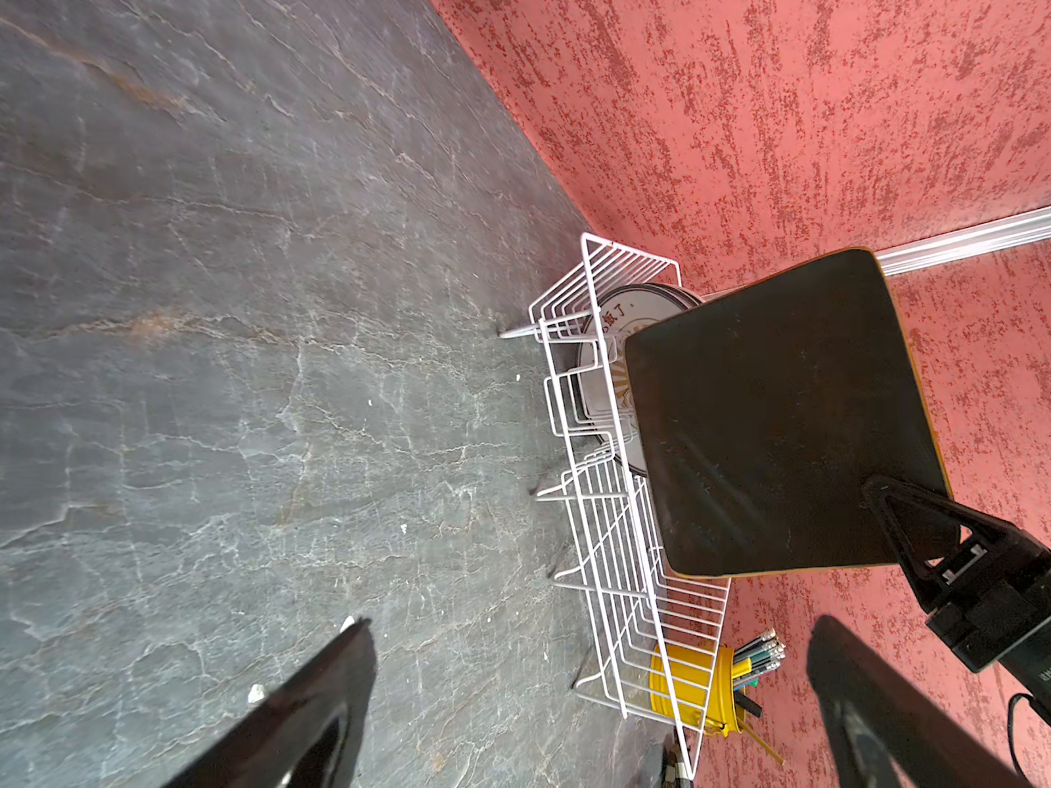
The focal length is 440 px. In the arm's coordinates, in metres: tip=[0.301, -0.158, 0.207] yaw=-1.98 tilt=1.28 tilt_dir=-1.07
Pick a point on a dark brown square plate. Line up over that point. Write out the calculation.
Dark brown square plate: at (772, 409)
Going straight down, the gripper lands at: (132, 624)
Error right in the image ≈ 0.264 m
Error up in the image ≈ 0.133 m
Image right, in the arm's axes = (cos(yaw), sin(yaw)) = (cos(-1.98), sin(-1.98)) = (-0.398, -0.917)
Image up, in the arm's axes = (-sin(yaw), cos(yaw)) = (0.917, -0.398)
Move = error right × image right + error up × image up = 0.264 × (-0.398, -0.917) + 0.133 × (0.917, -0.398) = (0.017, -0.295) m
Target = tip + move = (0.301, -0.158) + (0.017, -0.295) = (0.318, -0.453) m
Length of the move = √(0.017² + (-0.295)²) = 0.295 m
Lined up before the move (within 0.02 m)? 0.295 ≥ 0.02, so no
